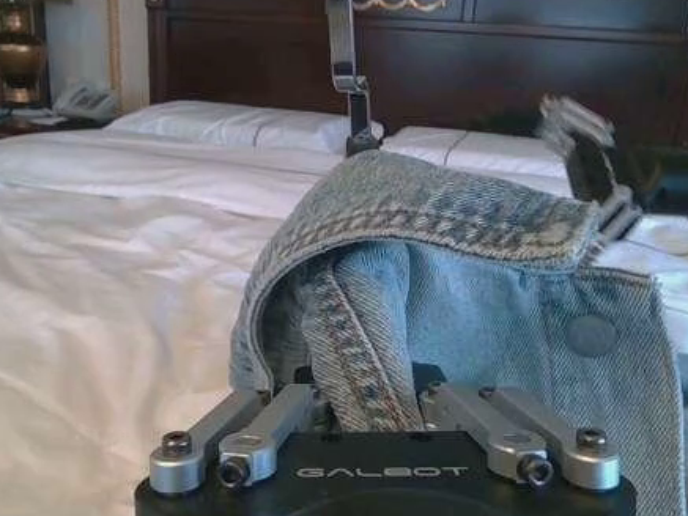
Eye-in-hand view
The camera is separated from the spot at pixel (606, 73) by 1.79 meters.
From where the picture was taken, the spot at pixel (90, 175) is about 1.29 meters away.
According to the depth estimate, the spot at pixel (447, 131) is 1.81 meters from the camera.
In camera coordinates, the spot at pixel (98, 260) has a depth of 0.88 meters.
